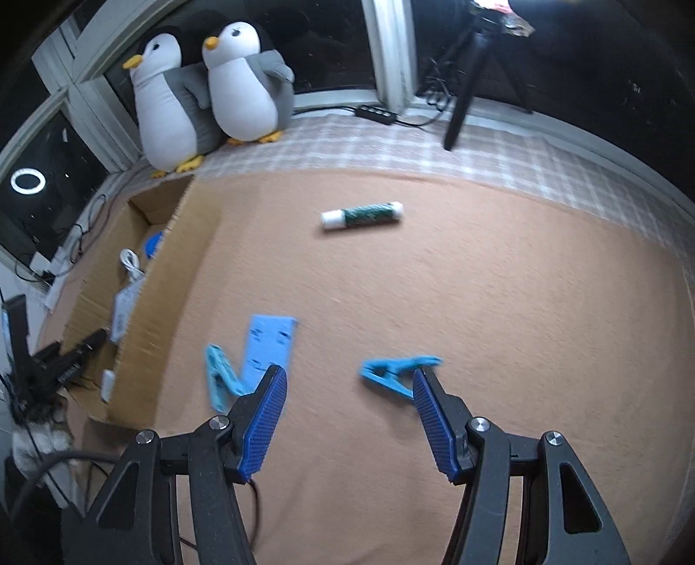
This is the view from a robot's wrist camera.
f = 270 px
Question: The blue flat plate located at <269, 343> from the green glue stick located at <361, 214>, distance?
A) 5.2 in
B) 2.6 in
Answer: A

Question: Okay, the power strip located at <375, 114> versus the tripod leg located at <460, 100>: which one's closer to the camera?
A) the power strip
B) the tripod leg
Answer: B

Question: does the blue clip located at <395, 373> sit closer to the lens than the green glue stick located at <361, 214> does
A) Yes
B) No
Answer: A

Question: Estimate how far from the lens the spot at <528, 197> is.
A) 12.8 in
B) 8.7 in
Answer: B

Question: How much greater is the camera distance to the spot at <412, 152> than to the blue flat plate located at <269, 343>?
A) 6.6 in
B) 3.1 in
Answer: B

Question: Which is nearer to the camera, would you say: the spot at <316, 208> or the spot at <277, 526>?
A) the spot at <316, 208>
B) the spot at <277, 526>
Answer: B

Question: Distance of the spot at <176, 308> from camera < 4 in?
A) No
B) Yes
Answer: A

